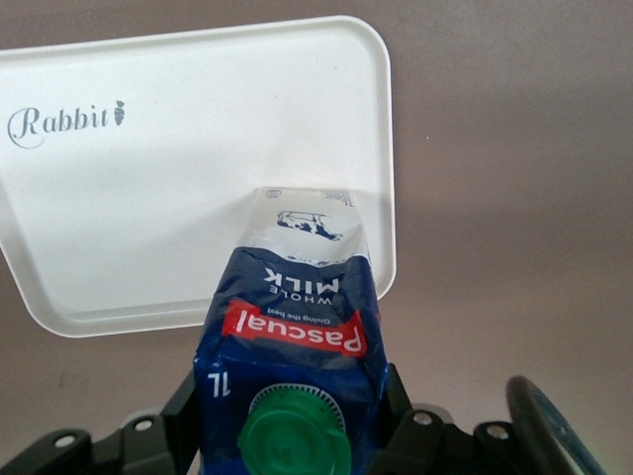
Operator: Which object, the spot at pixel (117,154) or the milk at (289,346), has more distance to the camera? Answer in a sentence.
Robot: For the spot at pixel (117,154) versus the milk at (289,346), the deeper object is the spot at pixel (117,154).
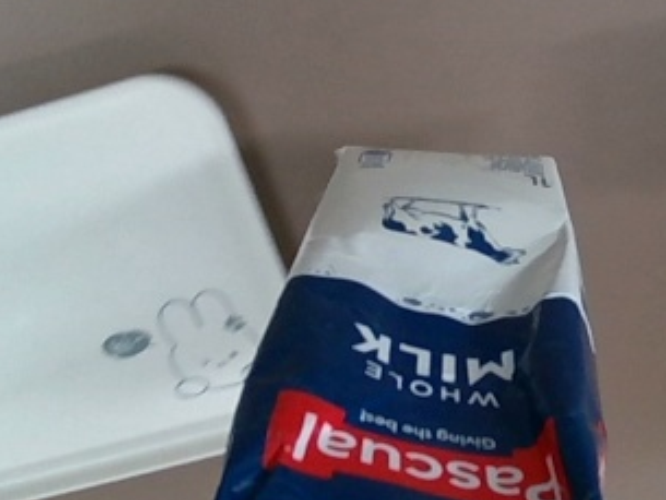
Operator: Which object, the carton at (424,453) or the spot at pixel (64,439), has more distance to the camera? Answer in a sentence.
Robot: For the carton at (424,453) versus the spot at pixel (64,439), the deeper object is the spot at pixel (64,439).
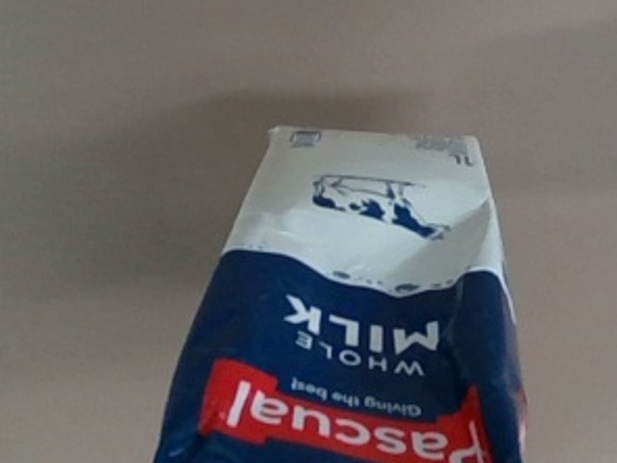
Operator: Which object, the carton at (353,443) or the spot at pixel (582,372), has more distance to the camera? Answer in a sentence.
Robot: For the carton at (353,443) versus the spot at pixel (582,372), the deeper object is the spot at pixel (582,372).
